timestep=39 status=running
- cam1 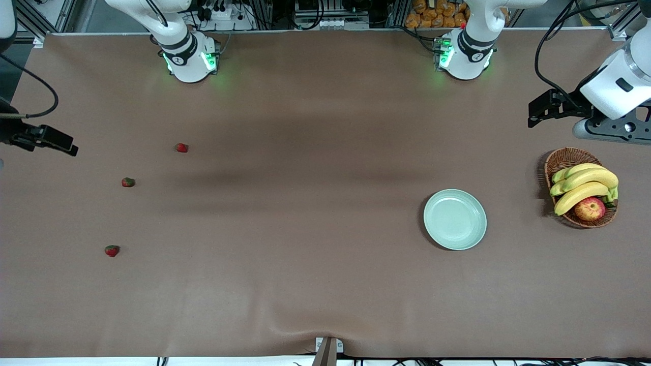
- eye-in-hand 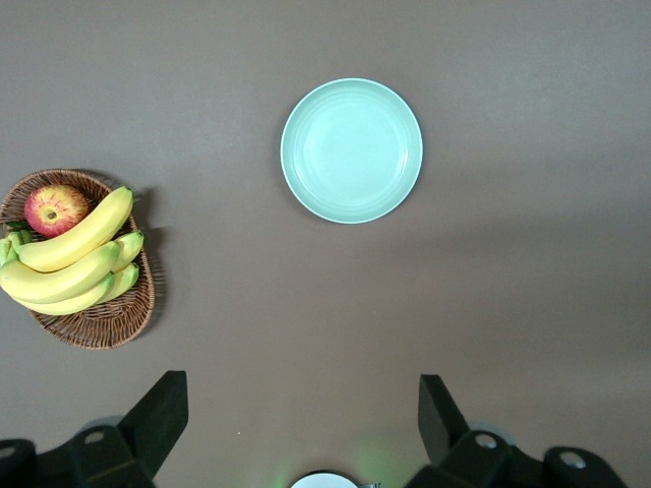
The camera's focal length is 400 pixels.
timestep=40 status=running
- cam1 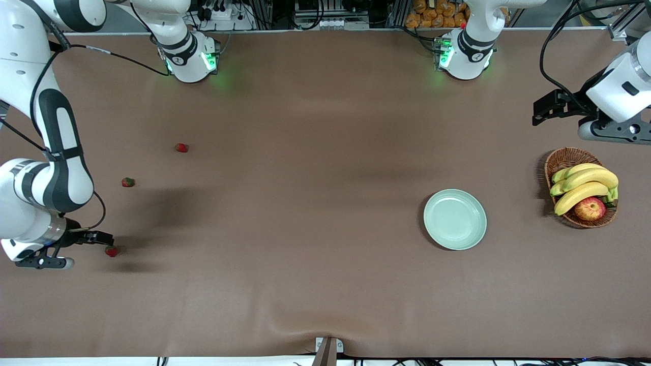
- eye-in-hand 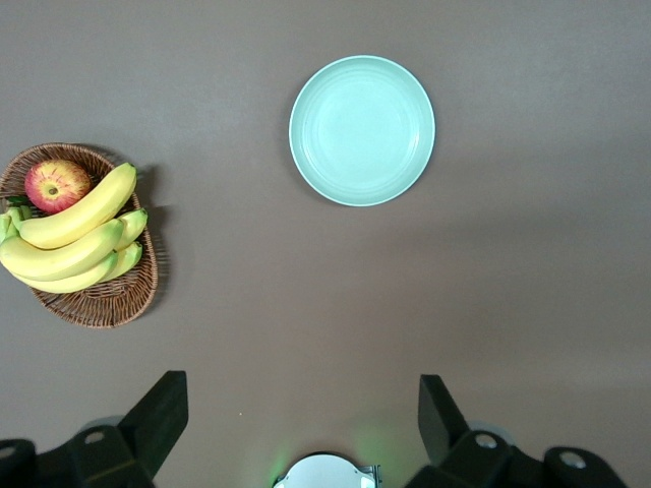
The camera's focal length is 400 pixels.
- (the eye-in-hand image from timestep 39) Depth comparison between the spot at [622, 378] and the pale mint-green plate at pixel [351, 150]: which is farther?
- The spot at [622, 378].
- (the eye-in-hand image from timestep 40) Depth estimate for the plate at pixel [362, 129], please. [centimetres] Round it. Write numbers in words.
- Fifty-five centimetres.
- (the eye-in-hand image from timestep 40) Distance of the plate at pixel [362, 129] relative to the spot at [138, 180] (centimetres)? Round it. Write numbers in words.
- Thirty-four centimetres.
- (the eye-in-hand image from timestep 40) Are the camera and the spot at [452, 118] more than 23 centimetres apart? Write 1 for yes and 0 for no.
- 1
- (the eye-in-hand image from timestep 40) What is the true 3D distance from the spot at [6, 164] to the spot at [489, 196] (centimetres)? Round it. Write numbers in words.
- Seventy-one centimetres.
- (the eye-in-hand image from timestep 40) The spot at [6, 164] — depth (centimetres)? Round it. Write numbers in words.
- Fifty-seven centimetres.
